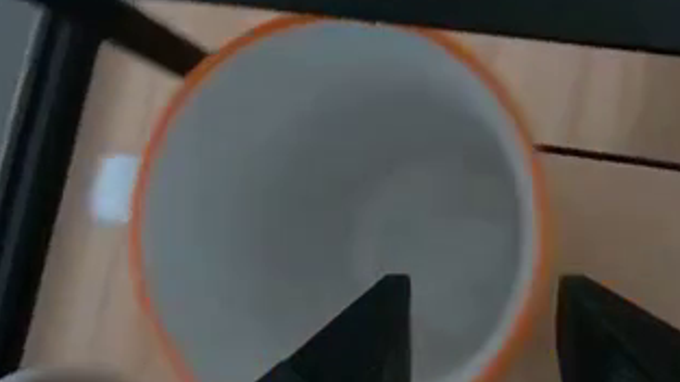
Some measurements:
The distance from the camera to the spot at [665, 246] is 20.2 cm.
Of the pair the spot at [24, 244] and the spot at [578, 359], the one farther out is the spot at [24, 244].
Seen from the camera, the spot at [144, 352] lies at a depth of 30.2 cm.
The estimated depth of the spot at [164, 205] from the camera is 14.4 cm.
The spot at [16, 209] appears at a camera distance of 32.9 cm.
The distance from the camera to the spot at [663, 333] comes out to 8.0 cm.
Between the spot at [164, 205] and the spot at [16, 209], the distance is 21.4 cm.
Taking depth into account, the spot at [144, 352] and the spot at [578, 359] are 24.2 cm apart.
